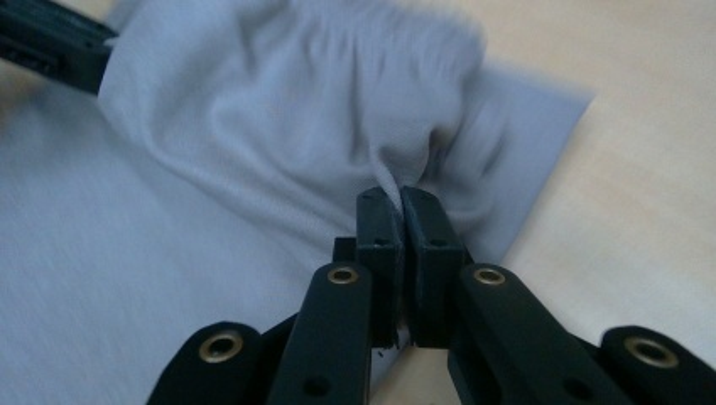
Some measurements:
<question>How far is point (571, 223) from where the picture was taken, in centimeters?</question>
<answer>14.1</answer>
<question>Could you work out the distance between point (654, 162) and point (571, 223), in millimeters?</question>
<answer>46</answer>
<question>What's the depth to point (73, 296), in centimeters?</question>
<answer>14.0</answer>
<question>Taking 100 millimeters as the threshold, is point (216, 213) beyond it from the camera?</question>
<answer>Yes.</answer>
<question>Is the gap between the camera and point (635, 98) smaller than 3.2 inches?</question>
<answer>No.</answer>
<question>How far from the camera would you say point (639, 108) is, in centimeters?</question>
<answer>16.1</answer>
